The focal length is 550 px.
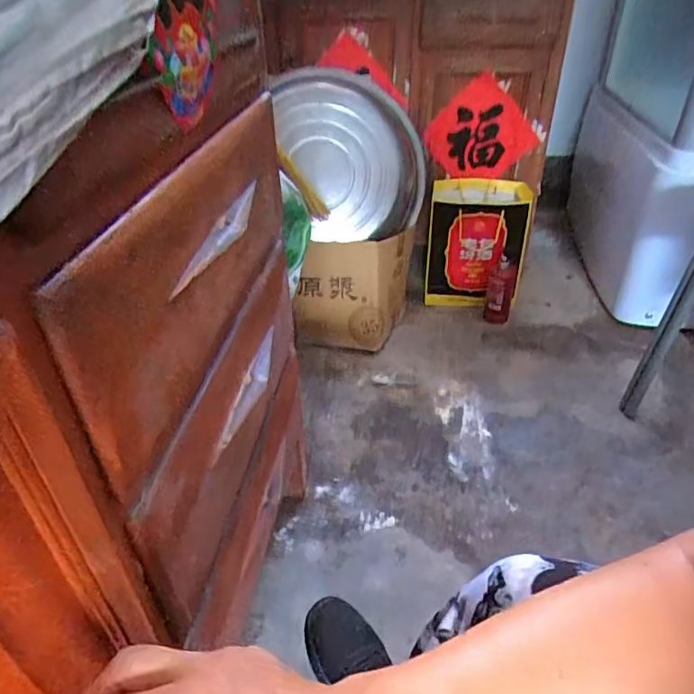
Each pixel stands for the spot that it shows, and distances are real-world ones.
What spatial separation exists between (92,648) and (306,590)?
598 millimetres

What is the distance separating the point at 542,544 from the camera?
0.99 m

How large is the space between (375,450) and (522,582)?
2.493 feet

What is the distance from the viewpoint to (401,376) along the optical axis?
1.32m

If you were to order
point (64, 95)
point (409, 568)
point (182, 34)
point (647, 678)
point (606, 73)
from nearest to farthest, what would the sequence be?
point (64, 95)
point (647, 678)
point (182, 34)
point (409, 568)
point (606, 73)

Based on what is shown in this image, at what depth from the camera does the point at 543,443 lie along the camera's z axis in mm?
1135

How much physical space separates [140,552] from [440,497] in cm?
71.3

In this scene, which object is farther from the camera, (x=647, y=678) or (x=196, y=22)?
(x=196, y=22)

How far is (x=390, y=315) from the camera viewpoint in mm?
1436

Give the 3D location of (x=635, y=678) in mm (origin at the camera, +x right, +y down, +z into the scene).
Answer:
(153, 175, 289)

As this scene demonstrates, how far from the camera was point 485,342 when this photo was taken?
1.41 m

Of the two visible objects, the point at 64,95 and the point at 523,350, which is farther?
the point at 523,350

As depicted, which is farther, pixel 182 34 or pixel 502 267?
pixel 502 267

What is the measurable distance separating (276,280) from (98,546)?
437 millimetres

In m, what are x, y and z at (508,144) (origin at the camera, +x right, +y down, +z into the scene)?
(0.410, -0.513, 1.385)

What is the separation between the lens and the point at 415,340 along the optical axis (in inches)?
55.98

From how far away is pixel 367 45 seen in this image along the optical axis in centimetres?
132.2

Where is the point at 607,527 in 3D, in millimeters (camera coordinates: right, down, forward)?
(460, 319, 963)

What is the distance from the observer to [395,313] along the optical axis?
144.0cm

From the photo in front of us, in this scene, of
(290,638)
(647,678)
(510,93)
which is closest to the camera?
(647,678)

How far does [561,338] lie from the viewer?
138.9 centimetres

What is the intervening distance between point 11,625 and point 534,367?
4.122ft

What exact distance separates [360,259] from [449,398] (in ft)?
1.29
